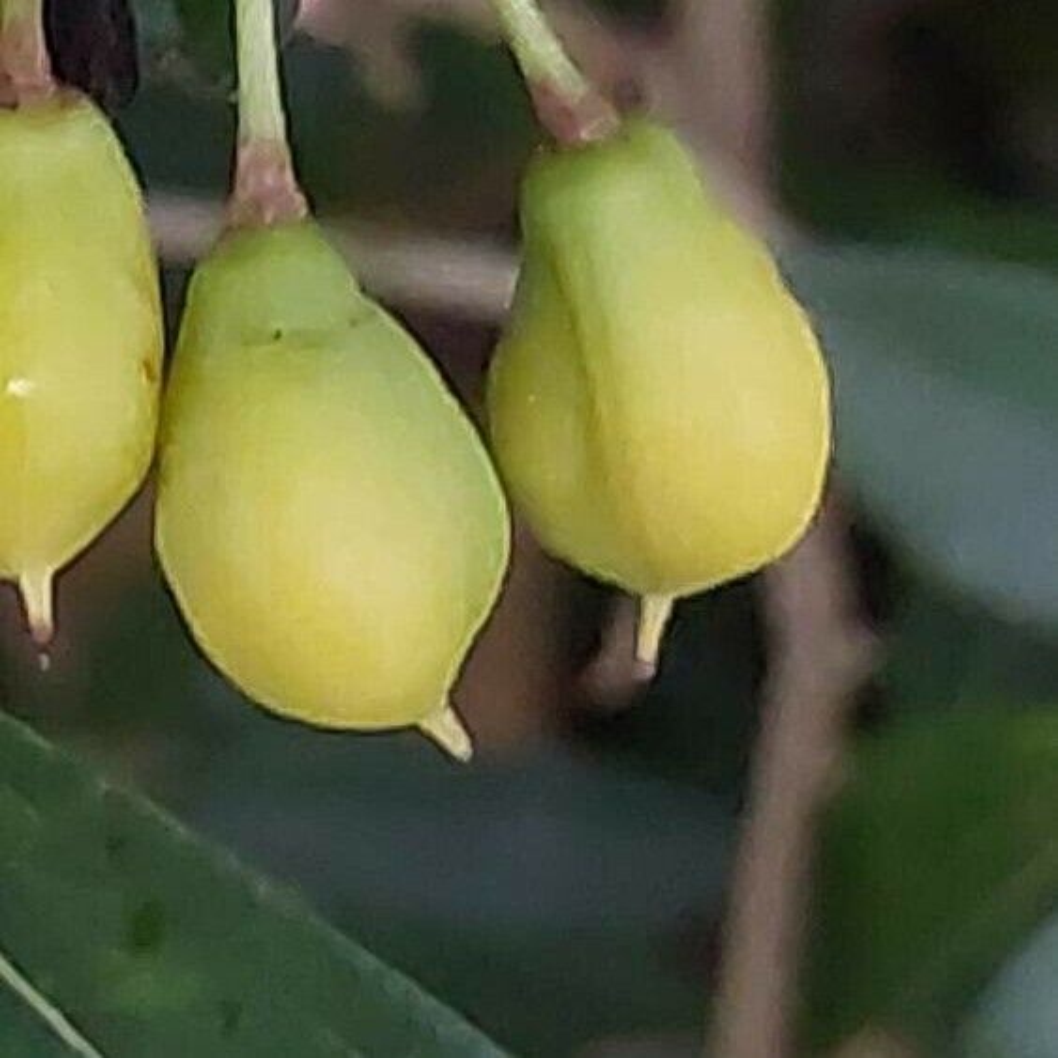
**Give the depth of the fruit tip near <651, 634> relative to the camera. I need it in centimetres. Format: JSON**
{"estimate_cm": 12.9}

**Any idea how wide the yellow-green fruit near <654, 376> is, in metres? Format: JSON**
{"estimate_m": 0.008}

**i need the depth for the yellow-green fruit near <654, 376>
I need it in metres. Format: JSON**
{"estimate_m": 0.125}

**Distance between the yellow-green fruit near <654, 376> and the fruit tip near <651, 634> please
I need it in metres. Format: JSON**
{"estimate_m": 0.007}

